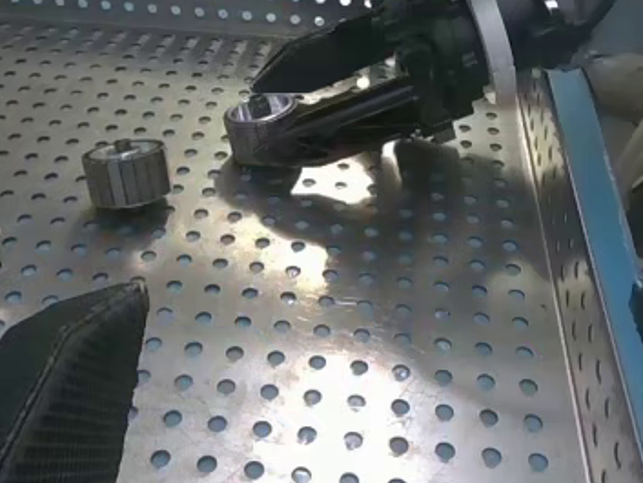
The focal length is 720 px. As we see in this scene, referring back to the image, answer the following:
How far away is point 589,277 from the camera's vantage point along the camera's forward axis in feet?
0.857

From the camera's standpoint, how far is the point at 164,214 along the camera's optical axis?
0.318 m

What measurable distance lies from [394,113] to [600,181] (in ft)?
0.358

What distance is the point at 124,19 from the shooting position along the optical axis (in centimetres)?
45.1

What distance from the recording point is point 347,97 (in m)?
0.314

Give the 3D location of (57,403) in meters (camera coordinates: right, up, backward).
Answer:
(-0.027, -0.017, -0.072)

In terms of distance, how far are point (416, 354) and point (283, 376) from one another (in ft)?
0.162

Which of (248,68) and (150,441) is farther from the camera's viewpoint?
(248,68)

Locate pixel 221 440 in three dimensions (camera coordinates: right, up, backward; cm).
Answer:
(-3.3, -6.6, -23.4)

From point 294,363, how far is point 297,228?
0.074 meters

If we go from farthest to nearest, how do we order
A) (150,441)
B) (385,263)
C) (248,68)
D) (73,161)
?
(248,68) > (73,161) > (385,263) > (150,441)

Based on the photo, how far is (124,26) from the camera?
1.479ft

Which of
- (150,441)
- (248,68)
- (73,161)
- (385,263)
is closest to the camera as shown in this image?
(150,441)

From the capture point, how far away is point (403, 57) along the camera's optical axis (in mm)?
300

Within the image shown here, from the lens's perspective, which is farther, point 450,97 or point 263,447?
point 450,97

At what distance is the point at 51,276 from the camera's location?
287 mm

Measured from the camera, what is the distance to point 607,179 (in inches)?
13.60

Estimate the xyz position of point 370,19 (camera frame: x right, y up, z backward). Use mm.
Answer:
(22, 101, -325)

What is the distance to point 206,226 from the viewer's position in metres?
0.312

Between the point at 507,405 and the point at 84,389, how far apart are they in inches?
7.67

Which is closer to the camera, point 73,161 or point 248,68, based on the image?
point 73,161

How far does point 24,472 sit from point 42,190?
0.285m

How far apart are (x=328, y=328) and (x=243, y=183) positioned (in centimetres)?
9.6
